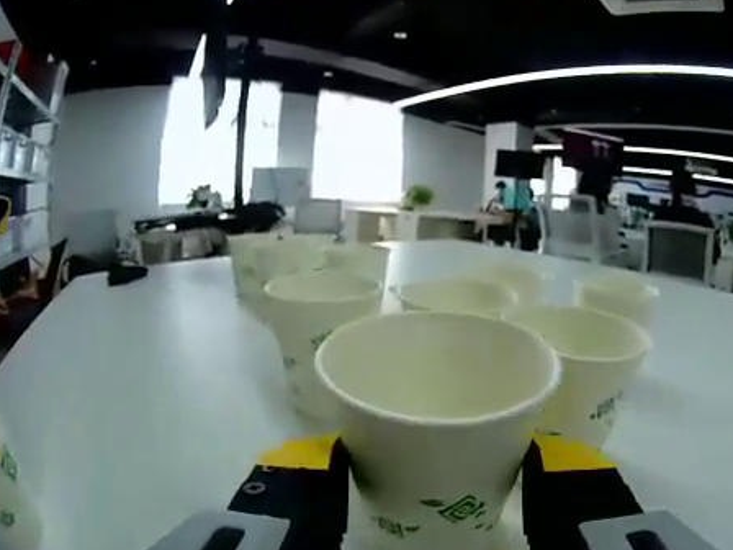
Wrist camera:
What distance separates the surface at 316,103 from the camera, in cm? Looks like 499.2 cm.
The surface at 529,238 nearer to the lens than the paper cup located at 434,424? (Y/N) N
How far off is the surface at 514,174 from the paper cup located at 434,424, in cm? 403.5 cm or so.
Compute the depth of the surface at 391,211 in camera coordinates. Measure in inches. Depth: 179.4 in.
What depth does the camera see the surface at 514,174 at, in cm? It's roughly 355.9 cm from the lens.
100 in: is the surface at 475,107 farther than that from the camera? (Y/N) Y
